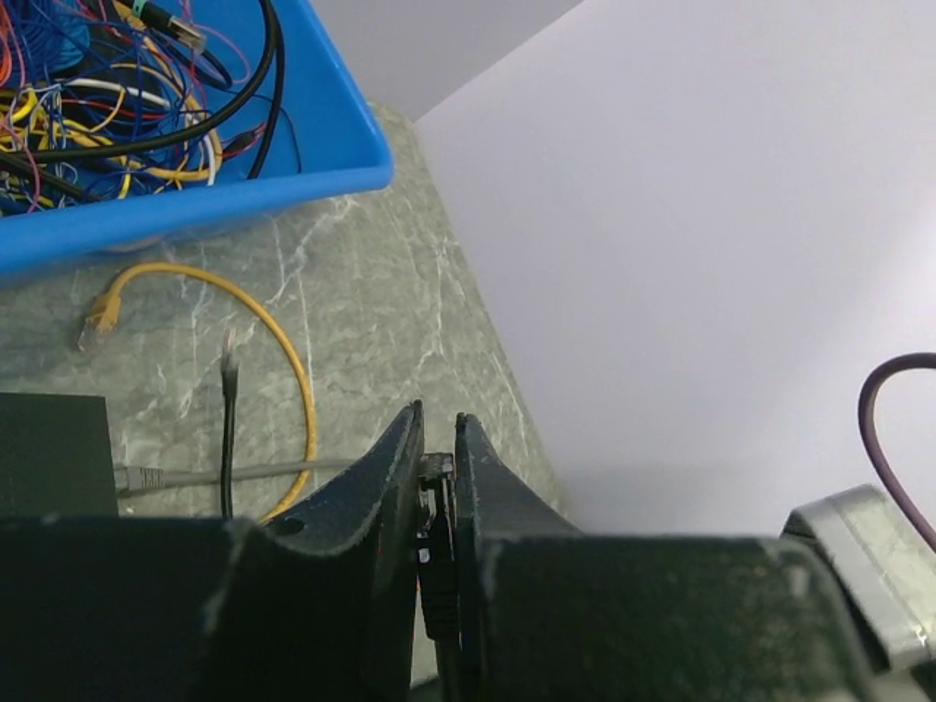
The blue bin at (340,142) lies roughly 0.387 metres from the fingertips.
